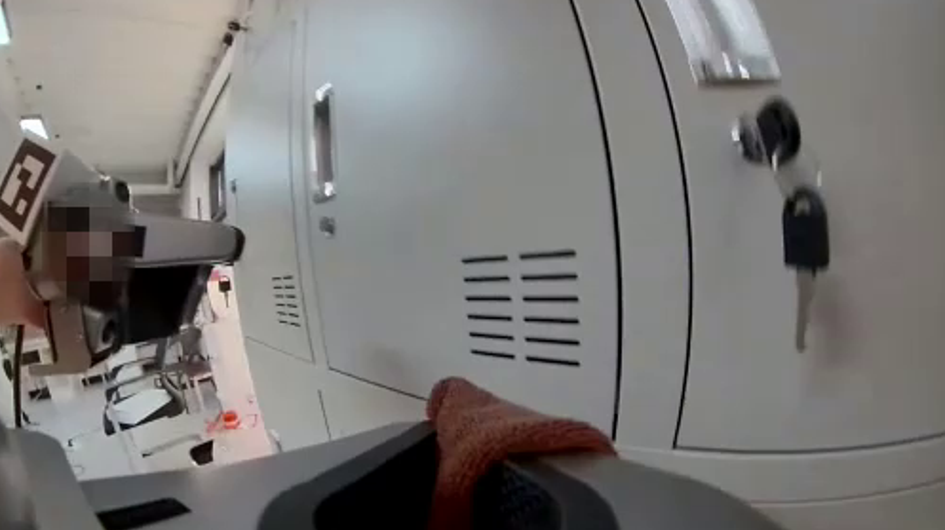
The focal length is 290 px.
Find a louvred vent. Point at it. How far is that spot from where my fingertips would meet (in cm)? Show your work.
Where the fingertips would meet: at (430, 413), depth ≈ 10.7 cm
Louvred vent: at (521, 302), depth ≈ 15.2 cm
Ahead = object depth - fingertip depth = 15.2 - 10.7 = 4.5 cm
Right of the fingertips ≈ 4.6 cm
Down from the fingertips ≈ -4.0 cm
Total distance = √(ahead² + right² + down²) = √(4.5² + 4.6² + (-4.0)²) = 7.6 cm
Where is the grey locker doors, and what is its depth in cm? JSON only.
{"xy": [449, 133], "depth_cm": 16.2}
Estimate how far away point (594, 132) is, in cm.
11.8
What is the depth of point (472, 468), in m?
0.078
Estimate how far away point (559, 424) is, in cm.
7.9
